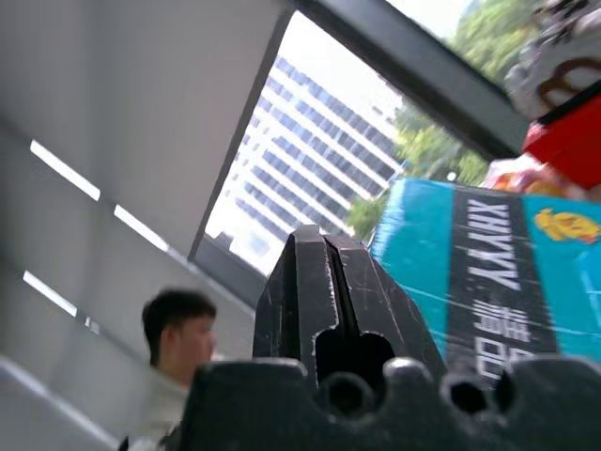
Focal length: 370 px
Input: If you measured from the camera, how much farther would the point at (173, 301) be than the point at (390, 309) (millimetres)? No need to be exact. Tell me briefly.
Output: In this image, the point at (173, 301) is behind the point at (390, 309) by roughly 853 millimetres.
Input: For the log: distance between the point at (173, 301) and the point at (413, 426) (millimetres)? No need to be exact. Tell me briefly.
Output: The distance separating the point at (173, 301) and the point at (413, 426) is roughly 943 millimetres.
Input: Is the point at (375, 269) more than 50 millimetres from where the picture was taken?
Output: Yes
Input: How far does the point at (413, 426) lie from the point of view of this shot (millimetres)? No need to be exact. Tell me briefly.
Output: Seen from the camera, the point at (413, 426) lies at a depth of 48 millimetres.
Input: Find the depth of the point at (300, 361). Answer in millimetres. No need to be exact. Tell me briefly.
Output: Seen from the camera, the point at (300, 361) lies at a depth of 61 millimetres.
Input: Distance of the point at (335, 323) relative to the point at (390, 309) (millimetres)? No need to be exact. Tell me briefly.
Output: Going straight from the point at (390, 309) to the point at (335, 323) covers 11 millimetres.
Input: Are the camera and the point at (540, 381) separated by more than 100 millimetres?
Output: No
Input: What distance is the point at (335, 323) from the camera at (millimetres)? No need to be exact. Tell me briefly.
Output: The point at (335, 323) is at a depth of 62 millimetres.
